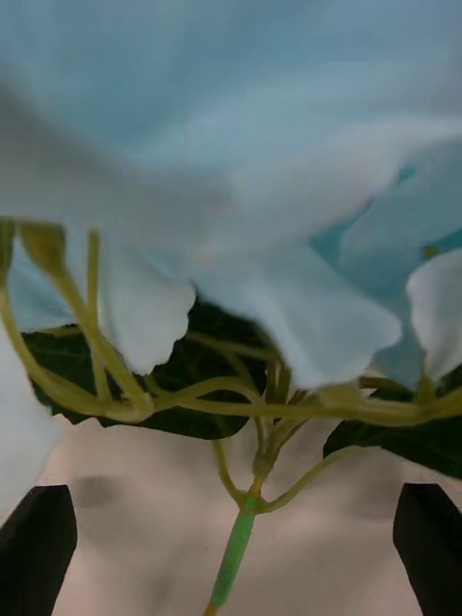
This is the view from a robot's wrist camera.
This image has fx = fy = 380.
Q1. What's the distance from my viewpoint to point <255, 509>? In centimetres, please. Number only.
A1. 11

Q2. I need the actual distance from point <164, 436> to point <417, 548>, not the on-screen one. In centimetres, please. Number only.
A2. 7

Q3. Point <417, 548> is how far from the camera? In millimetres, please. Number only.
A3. 84

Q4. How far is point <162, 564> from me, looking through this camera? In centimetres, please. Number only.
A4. 11

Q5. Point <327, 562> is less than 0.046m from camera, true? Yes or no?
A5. no

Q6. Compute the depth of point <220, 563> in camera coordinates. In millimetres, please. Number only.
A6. 107

